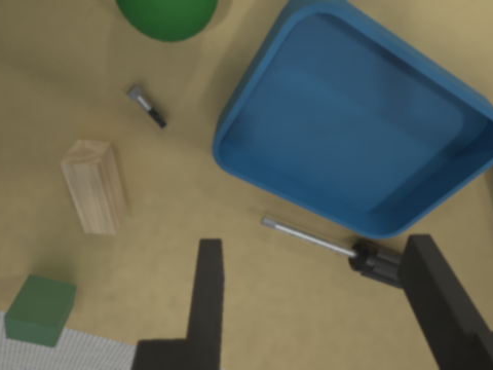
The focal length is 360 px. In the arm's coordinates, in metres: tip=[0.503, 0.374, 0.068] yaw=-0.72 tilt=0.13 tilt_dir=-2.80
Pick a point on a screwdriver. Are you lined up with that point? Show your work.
Screwdriver: at (359, 255)
Going straight down, the gripper lands at: (298, 118)
Offset right in the picture ≈ 0.053 m
Offset up in the picture ≈ -0.105 m
Picture right, in the arm's axes = (cos(yaw), sin(yaw)) = (cos(-0.72), sin(-0.72)) = (0.752, -0.659)
Picture up, in the arm's axes = (-sin(yaw), cos(yaw)) = (0.659, 0.752)
Move = offset right × picture right + offset up × picture up = 0.053 × (0.752, -0.659) + (-0.105) × (0.659, 0.752) = (-0.029, -0.114) m
New position = tip + move = (0.503, 0.374) + (-0.029, -0.114) = (0.474, 0.260) m
Distance to move = √((-0.029)² + (-0.114)²) = 0.118 m
Lined up (within 0.02 m)? 0.118 ≥ 0.02, so no
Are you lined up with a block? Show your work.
Block: at (95, 186)
Going straight down, the gripper lands at: (298, 118)
Offset right in the picture ≈ -0.121 m
Offset up in the picture ≈ -0.038 m
Picture right, in the arm's axes = (cos(yaw), sin(yaw)) = (cos(-0.72), sin(-0.72)) = (0.752, -0.659)
Picture up, in the arm's axes = (-sin(yaw), cos(yaw)) = (0.659, 0.752)
Move = offset right × picture right + offset up × picture up = -0.121 × (0.752, -0.659) + (-0.038) × (0.659, 0.752) = (-0.116, 0.051) m
New position = tip + move = (0.503, 0.374) + (-0.116, 0.051) = (0.387, 0.425) m
Distance to move = √((-0.116)² + 0.051²) = 0.127 m
Lined up (within 0.02 m)? 0.127 ≥ 0.02, so no
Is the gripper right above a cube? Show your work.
Cube: at (39, 311)
Going straight down, the gripper lands at: (298, 118)
Offset right in the picture ≈ -0.208 m
Offset up in the picture ≈ -0.177 m
Picture right, in the arm's axes = (cos(yaw), sin(yaw)) = (cos(-0.72), sin(-0.72)) = (0.752, -0.659)
Picture up, in the arm's axes = (-sin(yaw), cos(yaw)) = (0.659, 0.752)
Move = offset right × picture right + offset up × picture up = -0.208 × (0.752, -0.659) + (-0.177) × (0.659, 0.752) = (-0.273, 0.004) m
New position = tip + move = (0.503, 0.374) + (-0.273, 0.004) = (0.230, 0.378) m
Distance to move = √((-0.273)² + 0.004²) = 0.273 m
Lined up (within 0.02 m)? 0.273 ≥ 0.02, so no
